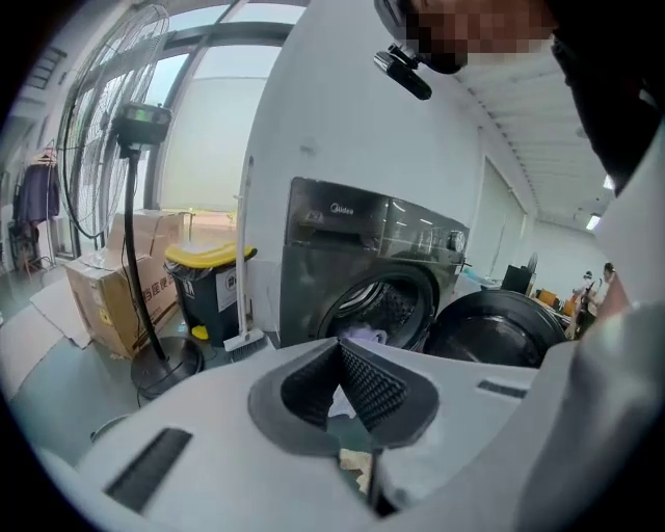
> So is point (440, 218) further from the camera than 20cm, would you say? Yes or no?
yes
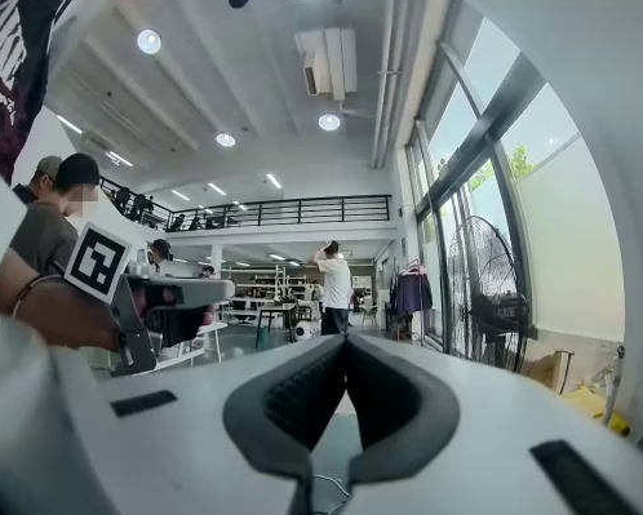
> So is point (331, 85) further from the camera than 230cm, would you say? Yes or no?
yes
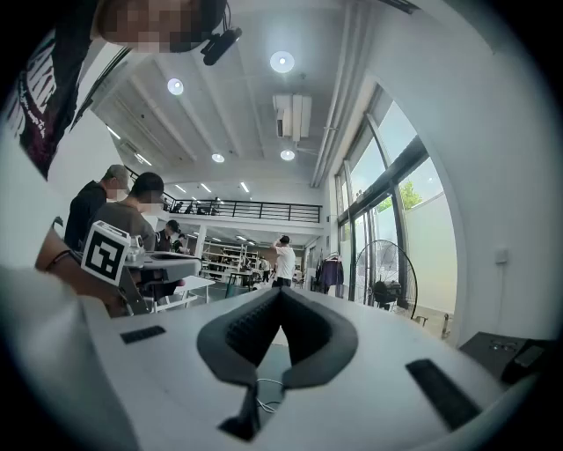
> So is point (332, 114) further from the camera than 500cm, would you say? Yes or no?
no
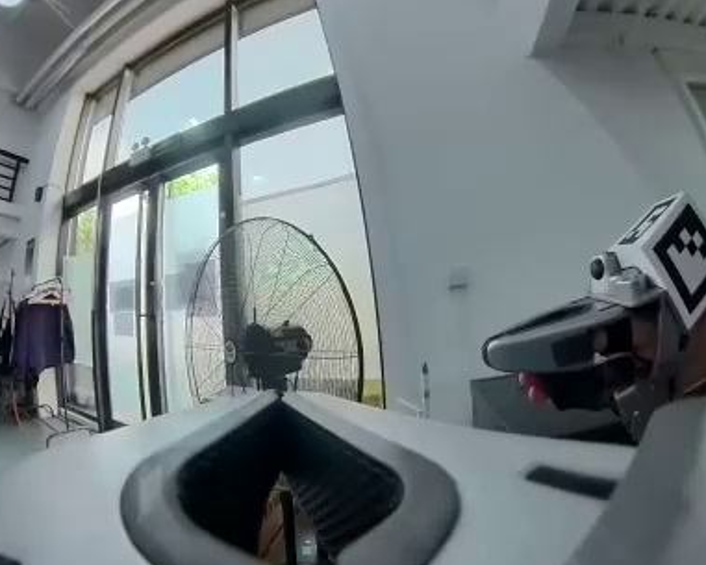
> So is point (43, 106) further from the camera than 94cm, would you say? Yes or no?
yes
